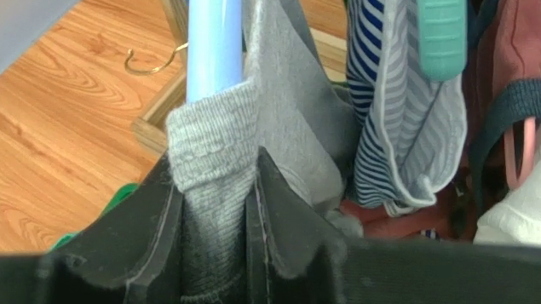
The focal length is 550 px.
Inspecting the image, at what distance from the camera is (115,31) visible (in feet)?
2.69

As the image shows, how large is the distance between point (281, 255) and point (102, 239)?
0.03 meters

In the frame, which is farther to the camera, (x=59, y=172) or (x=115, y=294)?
(x=59, y=172)

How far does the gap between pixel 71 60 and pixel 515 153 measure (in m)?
0.70

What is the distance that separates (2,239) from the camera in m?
0.65

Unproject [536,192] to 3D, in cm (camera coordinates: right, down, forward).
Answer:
(9.7, 1.4, 21.5)

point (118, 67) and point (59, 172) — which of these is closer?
point (59, 172)

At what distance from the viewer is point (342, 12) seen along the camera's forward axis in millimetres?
792

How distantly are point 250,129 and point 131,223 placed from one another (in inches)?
1.33

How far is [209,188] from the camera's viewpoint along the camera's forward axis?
10.8cm

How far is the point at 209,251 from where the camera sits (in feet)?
0.35

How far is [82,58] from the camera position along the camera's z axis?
800mm

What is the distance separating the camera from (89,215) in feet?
2.15

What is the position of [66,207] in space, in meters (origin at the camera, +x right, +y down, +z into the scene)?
(-0.252, 0.069, 0.666)

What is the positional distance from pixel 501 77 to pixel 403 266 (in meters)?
0.24

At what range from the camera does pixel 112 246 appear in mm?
80

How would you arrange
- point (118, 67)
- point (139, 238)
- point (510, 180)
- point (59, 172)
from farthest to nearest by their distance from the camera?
1. point (118, 67)
2. point (59, 172)
3. point (510, 180)
4. point (139, 238)

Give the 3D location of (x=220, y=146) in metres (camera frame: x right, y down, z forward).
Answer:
(-0.010, -0.001, 0.108)

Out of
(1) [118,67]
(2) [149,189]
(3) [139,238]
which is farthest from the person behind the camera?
(1) [118,67]

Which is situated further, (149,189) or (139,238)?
(149,189)

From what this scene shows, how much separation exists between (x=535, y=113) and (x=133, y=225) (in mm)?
201

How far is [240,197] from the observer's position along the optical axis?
0.11 metres

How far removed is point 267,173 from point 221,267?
2.2 centimetres
